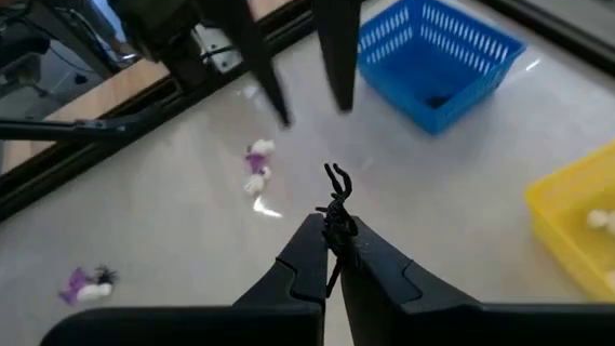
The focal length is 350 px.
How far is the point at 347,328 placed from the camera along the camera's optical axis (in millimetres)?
294

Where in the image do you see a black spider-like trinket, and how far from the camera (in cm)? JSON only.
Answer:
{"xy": [337, 215], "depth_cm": 10.3}

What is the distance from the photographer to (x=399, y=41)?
42.9 centimetres

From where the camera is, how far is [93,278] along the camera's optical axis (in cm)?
39.9

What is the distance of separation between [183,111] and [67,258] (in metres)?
0.238

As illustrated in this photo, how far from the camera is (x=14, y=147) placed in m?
0.561

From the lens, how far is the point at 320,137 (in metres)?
0.407

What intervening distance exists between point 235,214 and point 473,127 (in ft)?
0.876

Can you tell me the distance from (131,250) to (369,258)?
397mm

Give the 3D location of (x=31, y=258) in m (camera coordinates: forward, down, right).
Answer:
(0.445, 0.110, -0.352)

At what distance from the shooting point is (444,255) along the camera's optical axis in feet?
0.988

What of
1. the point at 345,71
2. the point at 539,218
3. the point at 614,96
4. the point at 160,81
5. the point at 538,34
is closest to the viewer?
the point at 345,71

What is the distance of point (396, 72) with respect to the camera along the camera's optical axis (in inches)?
16.42

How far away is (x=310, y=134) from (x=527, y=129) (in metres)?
0.223

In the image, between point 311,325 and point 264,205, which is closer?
point 311,325

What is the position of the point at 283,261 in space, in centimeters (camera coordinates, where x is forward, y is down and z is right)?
(7.6, 1.9, -0.5)

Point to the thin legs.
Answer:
[337, 183]

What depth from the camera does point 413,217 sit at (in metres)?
0.326

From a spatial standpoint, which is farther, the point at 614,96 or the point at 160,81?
the point at 160,81
